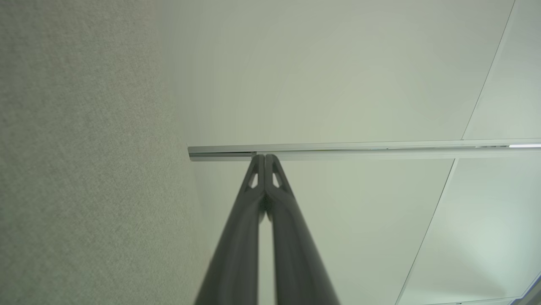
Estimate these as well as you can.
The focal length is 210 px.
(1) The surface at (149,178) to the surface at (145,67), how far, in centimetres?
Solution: 14.6 centimetres
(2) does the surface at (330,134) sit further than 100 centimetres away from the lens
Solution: No
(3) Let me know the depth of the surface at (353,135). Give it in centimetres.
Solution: 71.9 centimetres
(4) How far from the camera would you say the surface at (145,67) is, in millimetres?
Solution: 269 millimetres
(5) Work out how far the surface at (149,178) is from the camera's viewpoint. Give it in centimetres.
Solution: 26.4 centimetres
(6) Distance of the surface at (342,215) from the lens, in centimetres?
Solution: 78.6 centimetres
